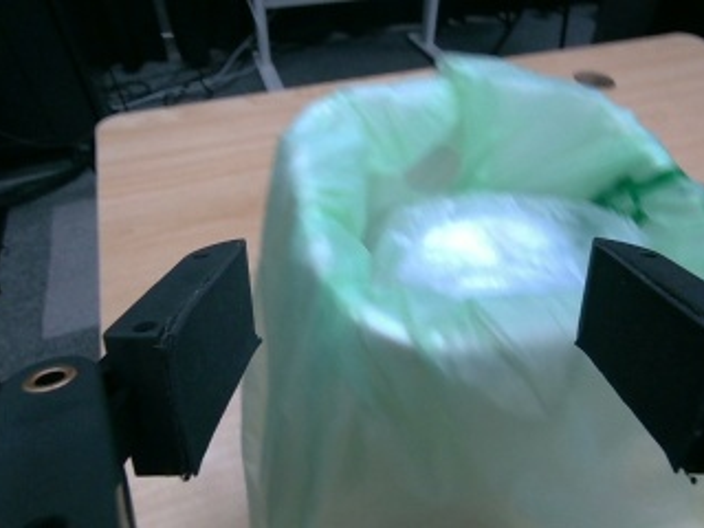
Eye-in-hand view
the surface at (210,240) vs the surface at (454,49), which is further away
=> the surface at (454,49)
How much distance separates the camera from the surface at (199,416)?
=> 3.1 inches
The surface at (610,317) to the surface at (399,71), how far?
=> 84.1 inches
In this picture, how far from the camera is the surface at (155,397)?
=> 2.8 inches
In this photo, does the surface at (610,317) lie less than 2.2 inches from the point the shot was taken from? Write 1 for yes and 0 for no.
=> 0
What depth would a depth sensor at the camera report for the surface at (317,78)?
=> 78.3 inches
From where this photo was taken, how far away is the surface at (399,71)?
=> 80.6 inches
